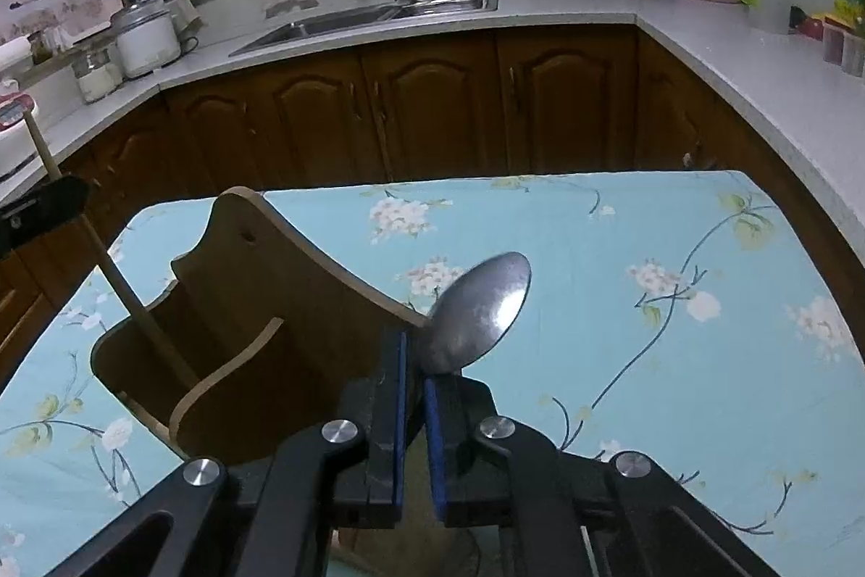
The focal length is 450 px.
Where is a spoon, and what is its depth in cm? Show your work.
Position in the image: (471, 316)
Opposite edges: (420, 367), (527, 260)
Apparent span = √((527 - 420)² + (367 - 260)²) = 151 px
True span ≈ 3.6 cm
Depth = focal length · true span / apparent span = 450 · 3.6 / 151 = 10.7 cm
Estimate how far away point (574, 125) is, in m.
1.086
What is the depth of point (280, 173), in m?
1.377
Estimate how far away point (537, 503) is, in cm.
5.8
